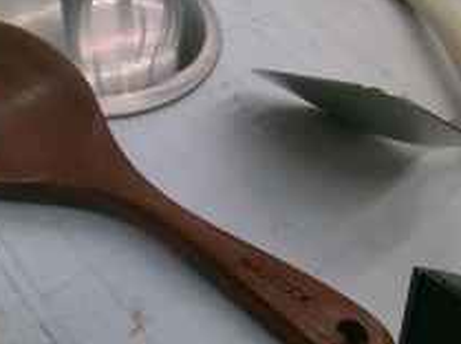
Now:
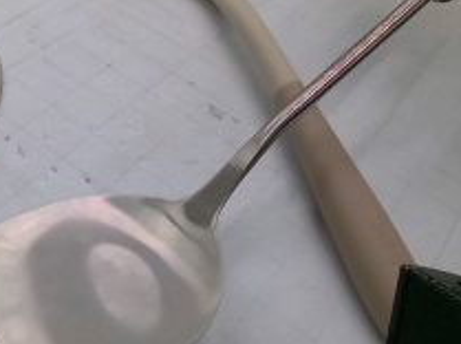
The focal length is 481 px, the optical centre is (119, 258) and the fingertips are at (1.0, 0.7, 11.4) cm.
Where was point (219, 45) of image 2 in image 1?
[412, 44]
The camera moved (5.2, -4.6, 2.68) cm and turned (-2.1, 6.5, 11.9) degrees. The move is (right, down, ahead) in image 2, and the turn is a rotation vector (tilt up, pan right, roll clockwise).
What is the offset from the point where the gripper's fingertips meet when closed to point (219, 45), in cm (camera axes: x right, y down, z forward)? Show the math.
Match in image 1: (412, 44)
Lens distortion: small
Without the rotation = (412, 44) rotated by (2.1, -6.5, -11.9) degrees = (298, -14)
Disparity in x = 298 - 219 = 79 px
Pixels from centre = 298 - 119 = 179 px
Depth = (focal length * move right - pixels from centre * move ahead) / disparity = (481 * 5.2 - 179 * 2.68) / 79 = (2501.2 - 479.72) / 79 = 2021.48 / 79 = 25.6 cm
Right of the camera = (x - centre x) * depth / focal length = (219 - 119) * 25.6 / 481 = 5.3 cm
Down from the camera = (y - centre y) * depth / focal length = (45 - 258) * 25.6 / 481 = -11.3 cm
Offset = (right, down, depth) - fingertips = (5.3, -11.3, 25.6) - (1.0, 0.7, 11.4) = (4.3, -12.0, 14.2) cm
Between the fingers? no
